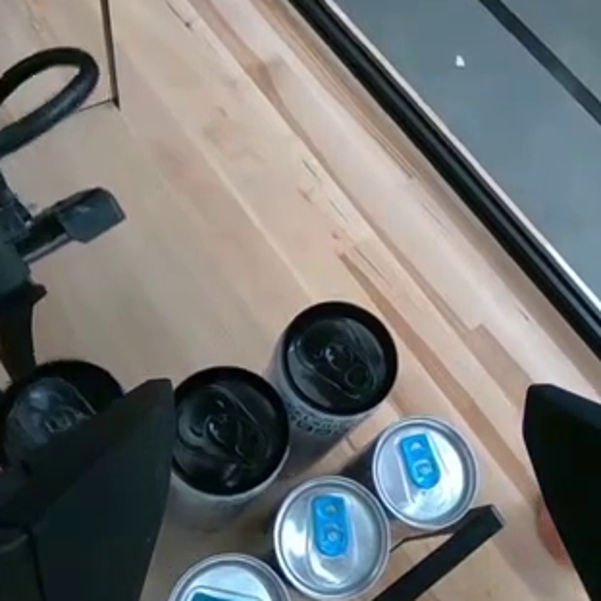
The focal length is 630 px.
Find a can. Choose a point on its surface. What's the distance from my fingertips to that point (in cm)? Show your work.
Where the fingertips would meet: pixel (366, 404), depth ≈ 10.9 cm
Can: pixel (330, 522), depth ≈ 27.1 cm
Ahead = object depth - fingertip depth = 27.1 - 10.9 = 16.2 cm
Right of the fingertips ≈ 0.0 cm
Down from the fingertips ≈ 7.9 cm
Straight-line distance = √(ahead² + right² + down²) = √(16.2² + 0.0² + 7.9²) = 18.0 cm
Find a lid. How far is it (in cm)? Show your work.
Position in the image: (424, 470)
Edges: (424, 418), (424, 528)
Size in pixels = 528 - 418 = 110 px
True size ≈ 5.0 cm
Depth = focal length · true size / size in pixels = 630 · 5.0 / 110 = 28.6 cm
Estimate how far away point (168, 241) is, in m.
0.464
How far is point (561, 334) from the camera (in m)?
0.545
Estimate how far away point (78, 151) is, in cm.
48.2
